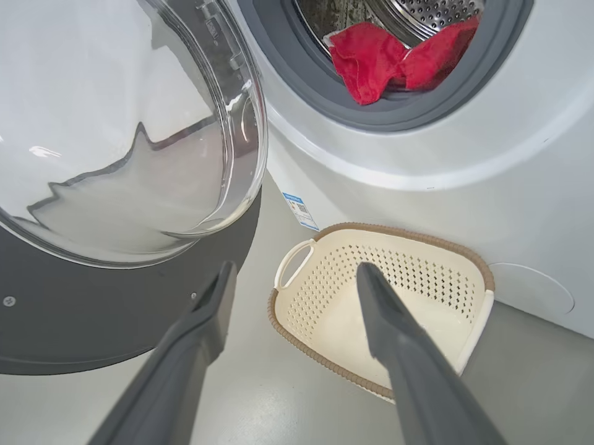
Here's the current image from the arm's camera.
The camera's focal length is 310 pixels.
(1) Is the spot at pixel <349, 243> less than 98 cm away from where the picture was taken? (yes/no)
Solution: yes
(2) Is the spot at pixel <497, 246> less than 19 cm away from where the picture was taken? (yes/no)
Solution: no
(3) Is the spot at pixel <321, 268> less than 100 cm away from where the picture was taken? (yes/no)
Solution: yes
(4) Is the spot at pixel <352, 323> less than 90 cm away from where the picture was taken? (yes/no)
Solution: yes
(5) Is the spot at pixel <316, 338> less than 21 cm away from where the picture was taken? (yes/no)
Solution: no
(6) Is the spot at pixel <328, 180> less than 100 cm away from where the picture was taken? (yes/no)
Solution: yes
